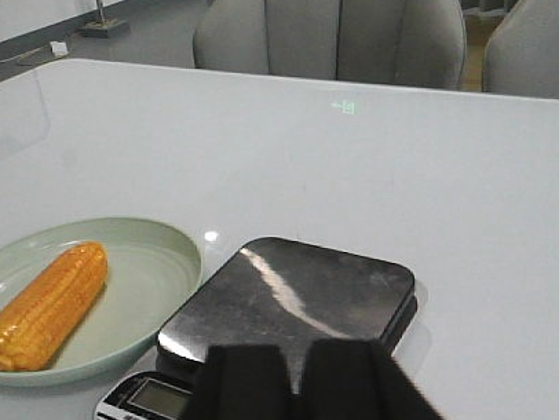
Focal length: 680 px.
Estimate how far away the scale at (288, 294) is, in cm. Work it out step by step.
Real size ≈ 20.7 cm
Edge pixels: (109, 391), (394, 263)
Size in the image = √((394 - 109)² + (391 - 263)²) = 312 px
Depth = focal length × real size / size in the image = 680 × 20.7 / 312 = 45.1 cm
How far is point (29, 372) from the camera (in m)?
0.44
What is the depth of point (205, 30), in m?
1.23
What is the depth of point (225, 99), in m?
0.93
